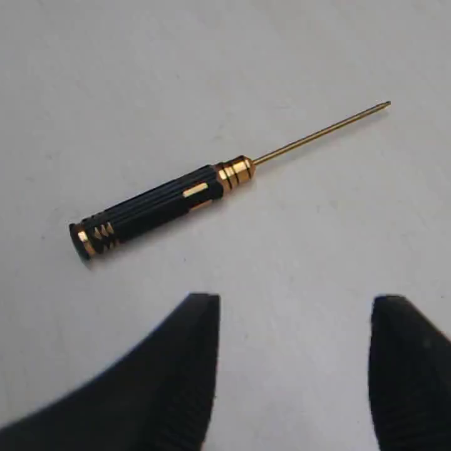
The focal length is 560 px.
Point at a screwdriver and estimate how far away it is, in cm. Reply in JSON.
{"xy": [158, 205], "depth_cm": 24.8}
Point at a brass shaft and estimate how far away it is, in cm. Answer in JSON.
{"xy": [378, 107], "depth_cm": 29.3}
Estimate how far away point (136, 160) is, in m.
0.276
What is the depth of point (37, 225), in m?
0.258
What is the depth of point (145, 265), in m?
0.251
